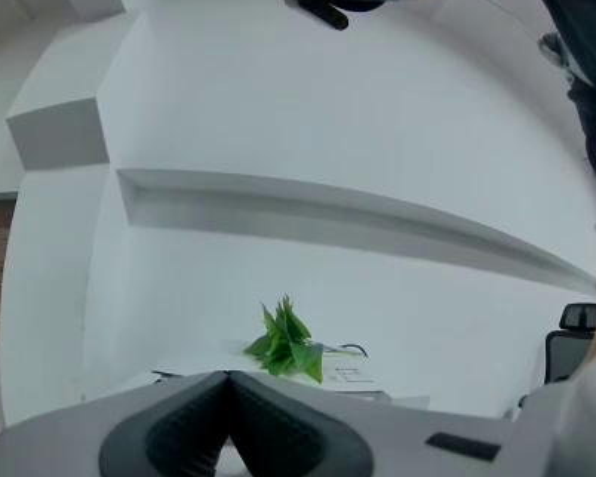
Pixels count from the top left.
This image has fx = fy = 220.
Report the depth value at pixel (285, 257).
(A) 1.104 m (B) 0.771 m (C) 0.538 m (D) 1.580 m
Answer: B
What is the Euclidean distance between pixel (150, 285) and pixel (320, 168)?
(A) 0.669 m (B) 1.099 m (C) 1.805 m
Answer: A
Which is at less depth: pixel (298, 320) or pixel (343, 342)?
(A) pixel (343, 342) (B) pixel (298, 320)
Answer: B
